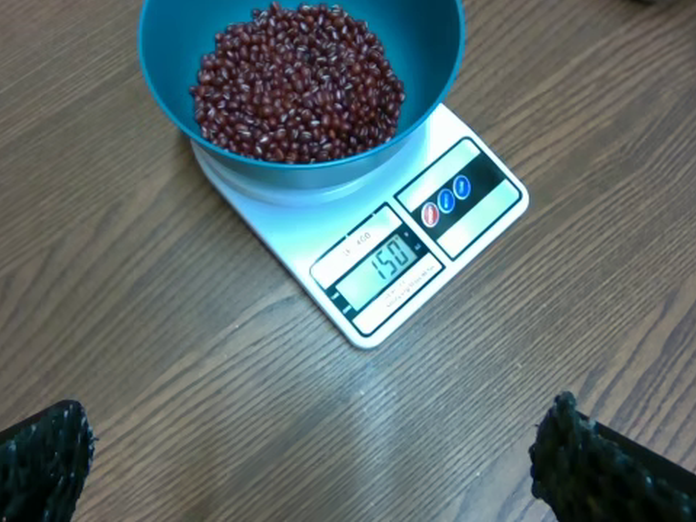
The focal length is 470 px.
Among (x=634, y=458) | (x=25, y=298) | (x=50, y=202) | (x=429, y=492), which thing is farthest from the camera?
(x=50, y=202)

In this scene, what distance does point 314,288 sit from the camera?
28.4 cm

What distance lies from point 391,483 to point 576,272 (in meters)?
0.178

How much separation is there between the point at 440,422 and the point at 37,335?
25.8 centimetres

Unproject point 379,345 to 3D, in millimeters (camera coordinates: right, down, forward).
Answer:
(19, 52, 295)

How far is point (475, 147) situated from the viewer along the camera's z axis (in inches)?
12.42

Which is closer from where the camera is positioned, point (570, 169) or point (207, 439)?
point (207, 439)

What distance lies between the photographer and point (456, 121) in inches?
12.56

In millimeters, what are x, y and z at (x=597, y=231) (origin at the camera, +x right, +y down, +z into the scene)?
(167, -19, 324)

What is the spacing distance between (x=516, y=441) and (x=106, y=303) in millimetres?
267

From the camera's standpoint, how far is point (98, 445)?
270mm

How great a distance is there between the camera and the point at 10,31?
355mm

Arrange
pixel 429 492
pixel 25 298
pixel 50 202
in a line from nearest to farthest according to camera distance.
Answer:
pixel 429 492 < pixel 25 298 < pixel 50 202

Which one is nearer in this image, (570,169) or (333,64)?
(333,64)

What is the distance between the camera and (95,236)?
30.9cm

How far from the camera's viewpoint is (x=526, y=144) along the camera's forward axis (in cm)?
34.2

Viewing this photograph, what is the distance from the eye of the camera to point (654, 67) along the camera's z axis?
14.38 inches

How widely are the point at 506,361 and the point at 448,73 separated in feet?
0.567

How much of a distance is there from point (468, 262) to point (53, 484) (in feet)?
0.886

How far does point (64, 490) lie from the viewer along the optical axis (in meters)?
0.084

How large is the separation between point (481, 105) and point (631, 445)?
0.311 meters

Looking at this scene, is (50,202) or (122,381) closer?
(122,381)

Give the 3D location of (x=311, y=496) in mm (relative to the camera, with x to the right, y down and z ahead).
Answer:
(-21, 135, 268)
